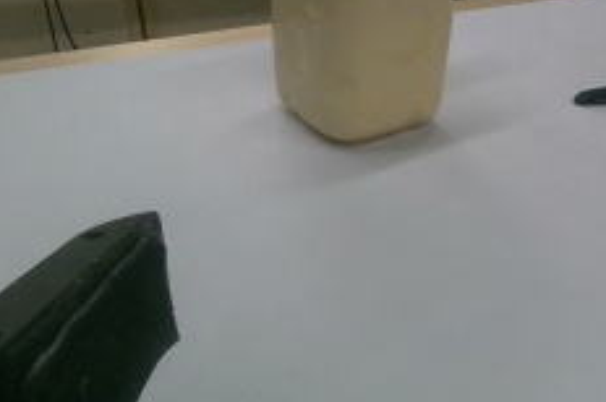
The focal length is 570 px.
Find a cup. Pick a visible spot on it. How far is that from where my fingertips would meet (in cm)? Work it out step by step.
Where the fingertips would meet: at (425, 233), depth ≈ 11.4 cm
Cup: at (364, 19), depth ≈ 27.2 cm
Forward = object depth - fingertip depth = 27.2 - 11.4 = 15.8 cm
Right of the fingertips ≈ -1.6 cm
Down from the fingertips ≈ -9.2 cm
Straight-line distance = sqrt(forward^2 + right^2 + down^2) = sqrt(15.8^2 + (-1.6)^2 + (-9.2)^2) = 18.4 cm
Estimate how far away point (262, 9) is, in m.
1.599
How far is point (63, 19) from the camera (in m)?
1.298
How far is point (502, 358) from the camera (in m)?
0.196
